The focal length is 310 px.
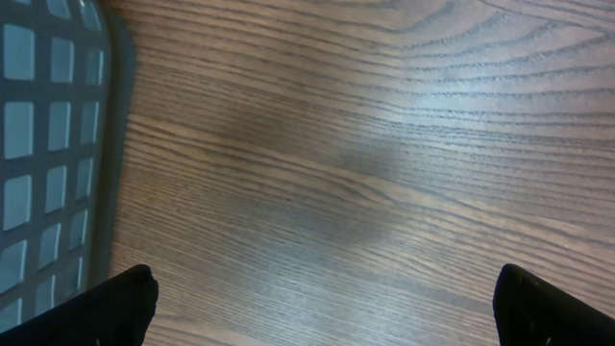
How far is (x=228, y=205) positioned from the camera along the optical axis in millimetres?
244

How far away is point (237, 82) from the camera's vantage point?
0.224m

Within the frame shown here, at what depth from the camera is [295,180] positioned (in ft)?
0.762

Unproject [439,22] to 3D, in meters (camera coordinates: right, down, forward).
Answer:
(0.084, -0.097, 0.198)

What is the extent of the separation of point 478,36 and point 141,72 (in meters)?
0.236

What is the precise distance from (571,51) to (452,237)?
14.0 cm

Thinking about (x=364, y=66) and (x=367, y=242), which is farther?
(x=367, y=242)

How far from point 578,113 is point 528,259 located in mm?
103

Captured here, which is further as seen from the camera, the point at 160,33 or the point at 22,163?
the point at 160,33

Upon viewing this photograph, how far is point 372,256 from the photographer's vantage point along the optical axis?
0.773 feet

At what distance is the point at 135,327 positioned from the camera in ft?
0.281

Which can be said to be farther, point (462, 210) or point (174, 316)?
point (174, 316)

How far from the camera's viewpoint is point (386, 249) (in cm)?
23.3

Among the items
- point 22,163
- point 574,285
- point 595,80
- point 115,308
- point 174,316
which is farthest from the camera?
point 174,316

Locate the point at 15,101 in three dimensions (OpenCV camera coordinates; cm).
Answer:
(-13.1, -3.3, 13.8)

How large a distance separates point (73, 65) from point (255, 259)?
17.4 centimetres

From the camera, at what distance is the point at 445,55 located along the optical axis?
0.202m

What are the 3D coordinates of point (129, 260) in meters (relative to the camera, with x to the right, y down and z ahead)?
(-0.155, 0.075, 0.268)

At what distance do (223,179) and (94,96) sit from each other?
3.84 inches

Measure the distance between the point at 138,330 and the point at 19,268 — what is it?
0.125 metres

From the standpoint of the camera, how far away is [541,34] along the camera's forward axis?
7.55 inches

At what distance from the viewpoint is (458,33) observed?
0.198 meters

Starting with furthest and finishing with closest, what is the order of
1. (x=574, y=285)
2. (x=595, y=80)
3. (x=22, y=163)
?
(x=574, y=285), (x=595, y=80), (x=22, y=163)
